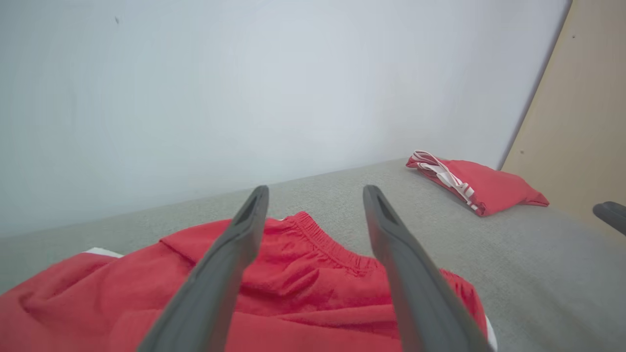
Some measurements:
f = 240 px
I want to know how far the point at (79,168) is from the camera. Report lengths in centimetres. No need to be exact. 39
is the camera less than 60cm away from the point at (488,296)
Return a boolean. True
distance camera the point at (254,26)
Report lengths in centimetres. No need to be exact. 43
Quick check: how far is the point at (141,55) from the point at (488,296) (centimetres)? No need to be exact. 58
